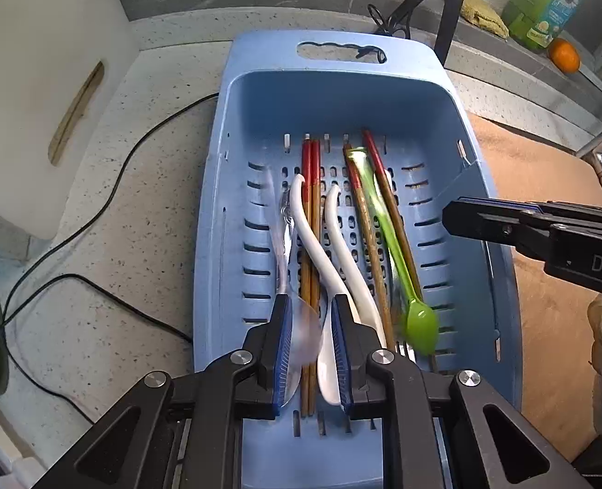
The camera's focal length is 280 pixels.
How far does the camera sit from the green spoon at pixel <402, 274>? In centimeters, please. About 20.4 centimeters
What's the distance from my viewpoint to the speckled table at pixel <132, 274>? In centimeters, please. About 20.1 centimeters
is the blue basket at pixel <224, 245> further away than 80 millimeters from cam Yep
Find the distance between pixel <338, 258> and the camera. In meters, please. About 0.200 meters
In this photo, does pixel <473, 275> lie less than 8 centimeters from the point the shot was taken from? Nope
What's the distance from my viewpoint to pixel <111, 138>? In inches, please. About 9.2 inches
